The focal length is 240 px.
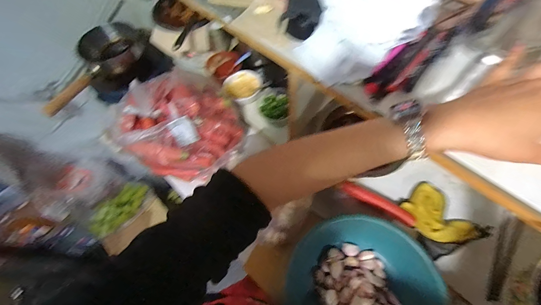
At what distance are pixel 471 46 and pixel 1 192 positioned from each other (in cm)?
114.8

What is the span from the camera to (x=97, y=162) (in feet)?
3.44

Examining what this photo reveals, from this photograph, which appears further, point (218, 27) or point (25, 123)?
point (25, 123)

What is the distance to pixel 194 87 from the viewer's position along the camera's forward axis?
62.2 cm

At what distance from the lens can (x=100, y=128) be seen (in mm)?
1011

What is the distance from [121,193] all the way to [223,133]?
0.70 meters

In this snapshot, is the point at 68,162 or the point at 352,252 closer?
the point at 352,252

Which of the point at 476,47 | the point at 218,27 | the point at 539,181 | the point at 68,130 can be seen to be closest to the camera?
the point at 539,181

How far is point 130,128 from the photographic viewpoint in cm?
62.7

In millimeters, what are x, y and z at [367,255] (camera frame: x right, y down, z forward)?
(211, 223, 528)

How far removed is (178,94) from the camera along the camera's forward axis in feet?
2.03

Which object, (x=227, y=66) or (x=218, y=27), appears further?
(x=227, y=66)

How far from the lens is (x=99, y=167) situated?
1.05m

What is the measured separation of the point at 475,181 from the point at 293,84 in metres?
0.29

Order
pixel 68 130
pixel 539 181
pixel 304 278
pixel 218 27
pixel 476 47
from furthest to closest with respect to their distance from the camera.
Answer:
1. pixel 68 130
2. pixel 218 27
3. pixel 304 278
4. pixel 476 47
5. pixel 539 181

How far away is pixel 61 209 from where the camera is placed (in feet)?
2.96

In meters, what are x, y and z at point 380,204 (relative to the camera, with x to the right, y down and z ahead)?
(0.260, 0.123, 0.576)

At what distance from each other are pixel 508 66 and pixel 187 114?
0.58 metres

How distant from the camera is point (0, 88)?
2.426 feet

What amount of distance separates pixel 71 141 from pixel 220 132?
76.1 centimetres

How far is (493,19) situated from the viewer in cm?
32.7

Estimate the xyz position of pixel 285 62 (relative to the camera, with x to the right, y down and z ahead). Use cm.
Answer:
(2.6, -15.0, 40.4)

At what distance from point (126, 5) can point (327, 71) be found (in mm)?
835
